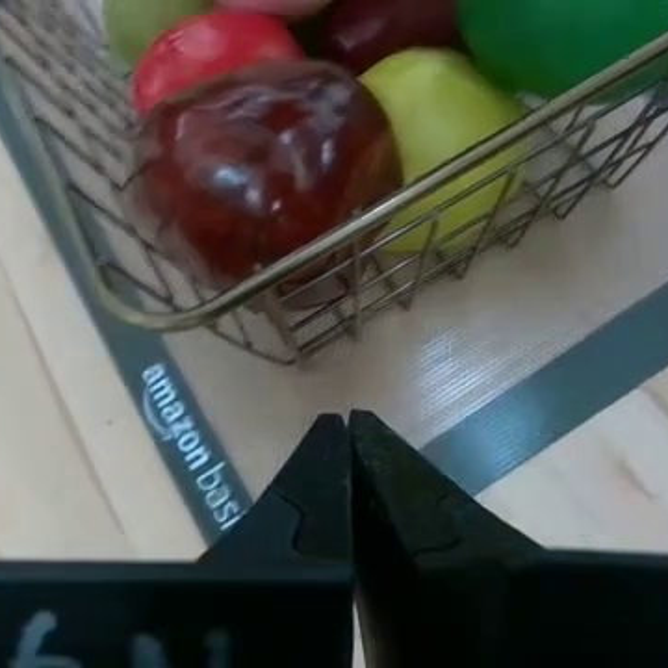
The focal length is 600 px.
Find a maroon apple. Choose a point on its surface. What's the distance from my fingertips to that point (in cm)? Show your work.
Where the fingertips would meet: at (343, 446), depth ~ 10.9 cm
Maroon apple: at (264, 156), depth ~ 15.6 cm
Ahead = object depth - fingertip depth = 15.6 - 10.9 = 4.7 cm
Right of the fingertips ~ -1.6 cm
Down from the fingertips ~ -6.7 cm
Total distance = sqrt(ahead**2 + right**2 + down**2) = sqrt(4.7**2 + (-1.6)**2 + (-6.7)**2) = 8.3 cm
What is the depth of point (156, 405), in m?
0.260
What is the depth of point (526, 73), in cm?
19.2
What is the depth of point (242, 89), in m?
0.164
